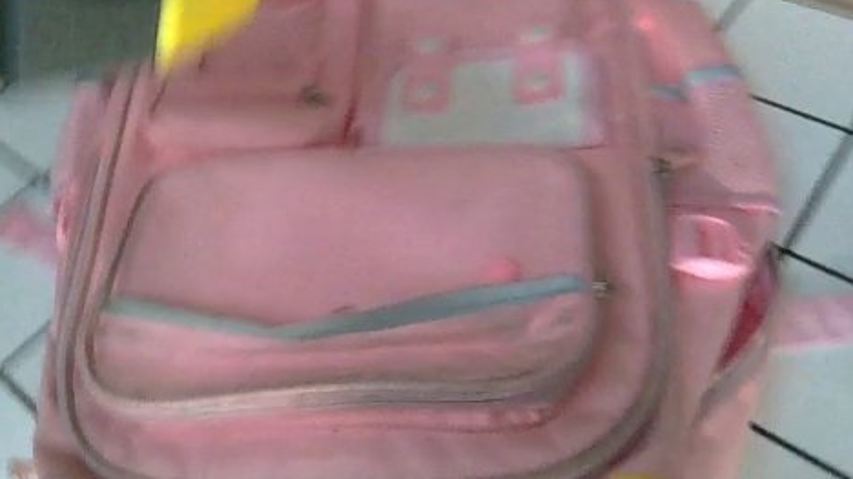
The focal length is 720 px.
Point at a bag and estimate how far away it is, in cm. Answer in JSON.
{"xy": [418, 264], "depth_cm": 32.2}
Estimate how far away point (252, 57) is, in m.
0.42
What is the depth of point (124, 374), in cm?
30.2
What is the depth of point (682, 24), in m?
0.41
